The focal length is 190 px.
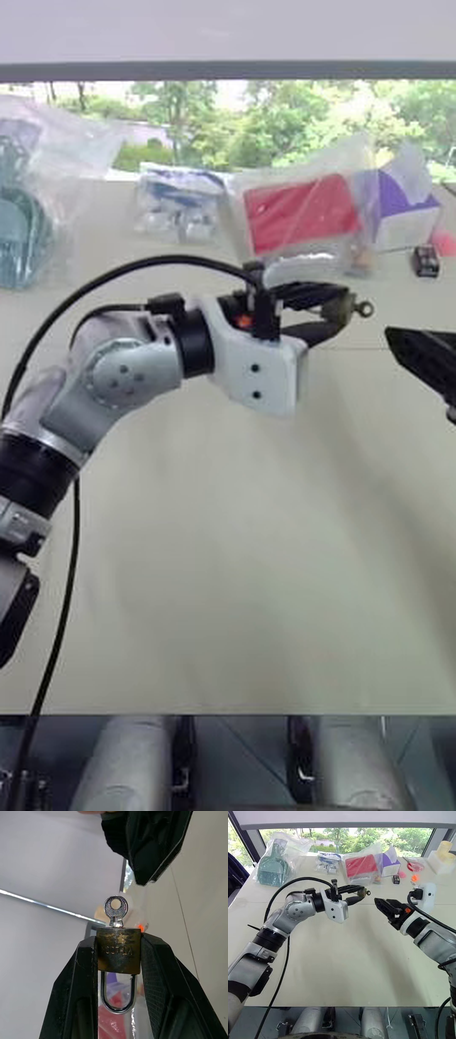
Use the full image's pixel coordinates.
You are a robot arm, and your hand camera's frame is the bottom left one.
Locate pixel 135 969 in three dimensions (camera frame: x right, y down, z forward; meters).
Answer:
(0.011, 0.024, 0.099)

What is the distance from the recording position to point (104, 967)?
0.330 feet

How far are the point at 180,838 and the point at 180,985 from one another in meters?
0.068

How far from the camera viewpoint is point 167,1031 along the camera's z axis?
6.6 cm

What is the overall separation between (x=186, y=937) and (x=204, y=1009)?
11.84 inches

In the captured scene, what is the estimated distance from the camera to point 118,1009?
0.114m

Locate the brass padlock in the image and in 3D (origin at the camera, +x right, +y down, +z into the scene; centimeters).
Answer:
(118, 952), at (0.3, 1.4, 9.8)

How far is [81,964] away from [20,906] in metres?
0.933

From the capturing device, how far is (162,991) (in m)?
0.065

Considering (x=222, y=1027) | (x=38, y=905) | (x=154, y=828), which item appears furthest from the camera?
(x=38, y=905)

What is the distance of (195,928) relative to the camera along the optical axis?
32.5 centimetres

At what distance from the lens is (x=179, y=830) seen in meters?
0.090

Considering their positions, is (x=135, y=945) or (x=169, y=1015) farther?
(x=135, y=945)

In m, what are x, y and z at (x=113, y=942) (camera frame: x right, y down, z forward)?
(0.000, 0.009, 0.098)

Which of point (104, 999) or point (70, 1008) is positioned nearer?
point (70, 1008)

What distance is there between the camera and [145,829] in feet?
0.314

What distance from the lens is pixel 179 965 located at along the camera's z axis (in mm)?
72

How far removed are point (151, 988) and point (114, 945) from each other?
30 mm
